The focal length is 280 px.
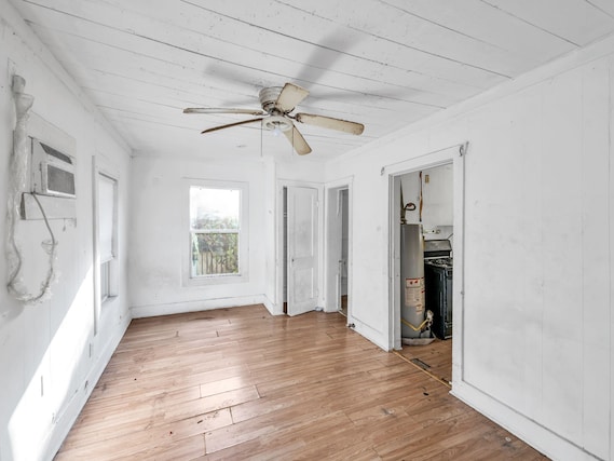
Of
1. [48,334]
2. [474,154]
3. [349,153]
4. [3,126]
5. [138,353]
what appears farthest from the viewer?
[349,153]

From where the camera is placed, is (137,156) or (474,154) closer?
(474,154)

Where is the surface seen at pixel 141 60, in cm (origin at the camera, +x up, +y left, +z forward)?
(102, 99, 169)

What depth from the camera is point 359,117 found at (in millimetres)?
2565

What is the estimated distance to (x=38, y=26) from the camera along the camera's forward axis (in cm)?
140

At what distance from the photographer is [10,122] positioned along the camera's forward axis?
1.29 meters

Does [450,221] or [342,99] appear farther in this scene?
[450,221]

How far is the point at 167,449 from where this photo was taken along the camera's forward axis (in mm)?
1793

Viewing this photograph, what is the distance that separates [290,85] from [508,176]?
162 centimetres

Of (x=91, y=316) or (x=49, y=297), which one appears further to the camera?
(x=91, y=316)

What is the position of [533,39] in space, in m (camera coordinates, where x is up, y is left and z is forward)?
(1.01, -1.20, 1.45)

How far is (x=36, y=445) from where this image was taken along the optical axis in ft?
4.99

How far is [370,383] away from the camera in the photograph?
252 cm

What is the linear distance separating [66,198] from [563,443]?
3422 millimetres

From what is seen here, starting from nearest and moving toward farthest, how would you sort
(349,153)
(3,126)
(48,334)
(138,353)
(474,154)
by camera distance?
1. (3,126)
2. (48,334)
3. (474,154)
4. (138,353)
5. (349,153)

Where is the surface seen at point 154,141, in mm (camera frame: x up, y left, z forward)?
(1098, 1885, 3466)

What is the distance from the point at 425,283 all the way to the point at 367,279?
84 cm

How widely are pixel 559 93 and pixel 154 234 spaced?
4680 millimetres

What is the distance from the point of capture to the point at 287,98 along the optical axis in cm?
163

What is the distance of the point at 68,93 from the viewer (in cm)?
194

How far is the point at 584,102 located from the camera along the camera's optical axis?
1548mm

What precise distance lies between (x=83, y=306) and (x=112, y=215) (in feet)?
4.67

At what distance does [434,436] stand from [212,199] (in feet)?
13.4
